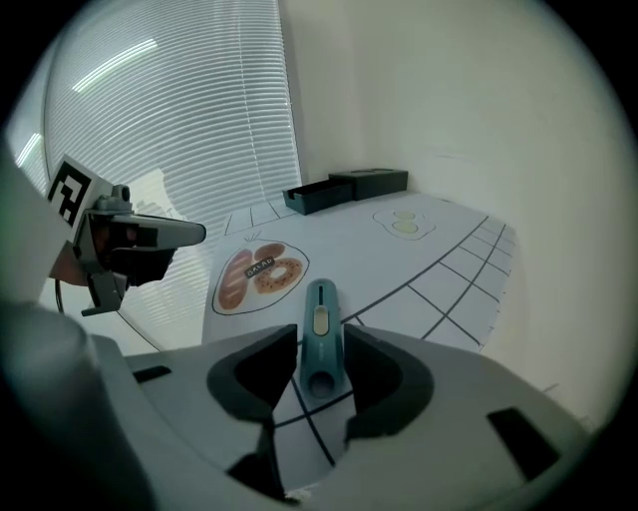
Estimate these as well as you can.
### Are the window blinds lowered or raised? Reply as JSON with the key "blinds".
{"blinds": "lowered"}

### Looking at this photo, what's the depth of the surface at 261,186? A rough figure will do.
Maybe 52 centimetres.

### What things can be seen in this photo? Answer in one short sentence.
There is a teal handheld tool, gripper jaws, a second robot gripper, a white table covering with printed food drawings, dark boxes and window blinds.

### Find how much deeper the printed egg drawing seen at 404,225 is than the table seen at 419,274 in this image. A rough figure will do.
I'd say 10 centimetres.

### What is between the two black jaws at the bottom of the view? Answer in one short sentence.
A teal handheld tool with a pale slider is between the two black jaws.

